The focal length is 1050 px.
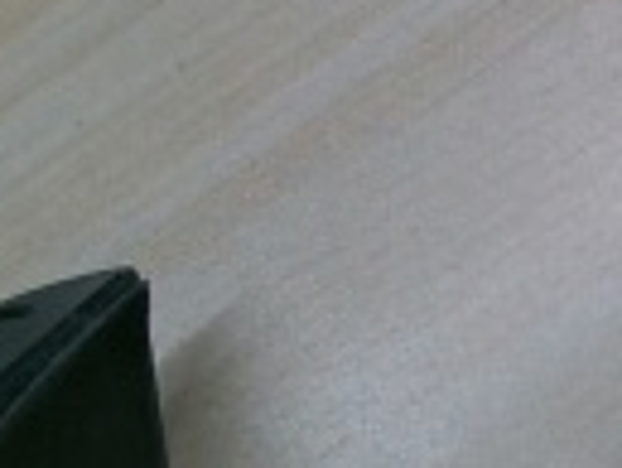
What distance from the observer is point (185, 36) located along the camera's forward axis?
0.385 ft

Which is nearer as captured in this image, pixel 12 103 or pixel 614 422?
pixel 614 422

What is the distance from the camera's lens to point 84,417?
78 mm

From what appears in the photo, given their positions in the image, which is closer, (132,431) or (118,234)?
(132,431)

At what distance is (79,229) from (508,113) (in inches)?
1.75

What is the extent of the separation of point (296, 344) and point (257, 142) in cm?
2.2

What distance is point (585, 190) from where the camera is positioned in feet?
0.335

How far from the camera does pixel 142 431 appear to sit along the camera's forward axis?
0.280 ft

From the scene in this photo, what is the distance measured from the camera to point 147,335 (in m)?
0.086

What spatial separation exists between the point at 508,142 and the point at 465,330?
0.79 inches

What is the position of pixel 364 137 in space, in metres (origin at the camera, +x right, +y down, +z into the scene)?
(0.006, -0.010, 0.109)

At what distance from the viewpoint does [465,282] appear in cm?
10.2

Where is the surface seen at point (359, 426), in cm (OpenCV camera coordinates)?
(0.5, 1.8, 9.9)

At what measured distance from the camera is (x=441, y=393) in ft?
0.324

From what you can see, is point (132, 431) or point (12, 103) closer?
point (132, 431)

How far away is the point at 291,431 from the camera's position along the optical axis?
0.330ft

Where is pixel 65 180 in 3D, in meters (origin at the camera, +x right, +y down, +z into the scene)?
(-0.024, -0.005, 0.114)

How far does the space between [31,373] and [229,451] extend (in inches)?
1.21

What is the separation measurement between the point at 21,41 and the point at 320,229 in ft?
0.130

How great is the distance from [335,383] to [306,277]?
0.036 ft

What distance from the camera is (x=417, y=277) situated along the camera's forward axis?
103 mm
